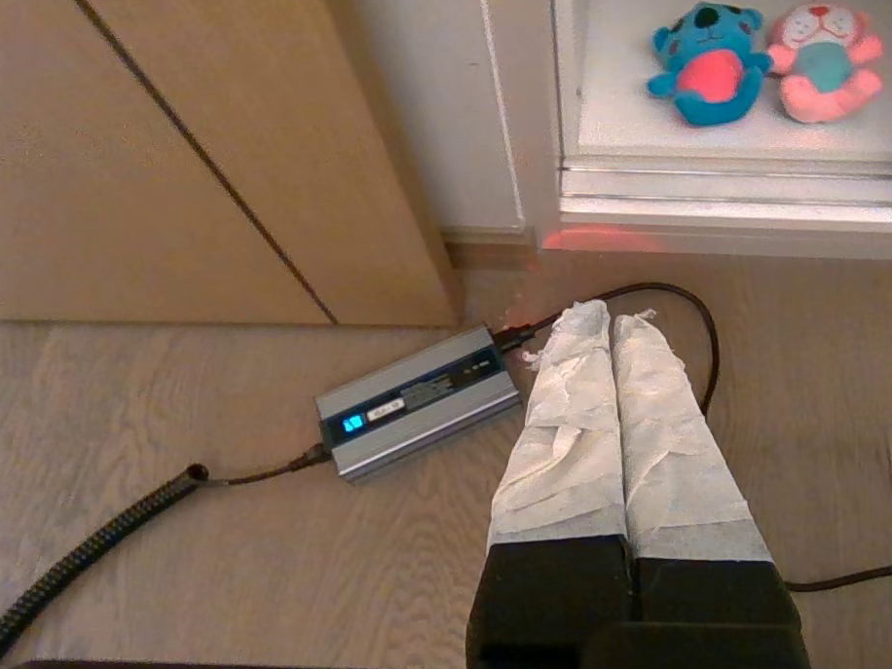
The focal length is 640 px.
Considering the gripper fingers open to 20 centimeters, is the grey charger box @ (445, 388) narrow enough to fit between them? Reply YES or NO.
YES
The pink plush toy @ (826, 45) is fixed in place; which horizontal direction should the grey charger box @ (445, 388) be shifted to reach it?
right
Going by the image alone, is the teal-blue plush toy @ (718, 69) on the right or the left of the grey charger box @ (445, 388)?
right
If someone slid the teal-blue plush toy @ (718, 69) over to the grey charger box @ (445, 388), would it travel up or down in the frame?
down
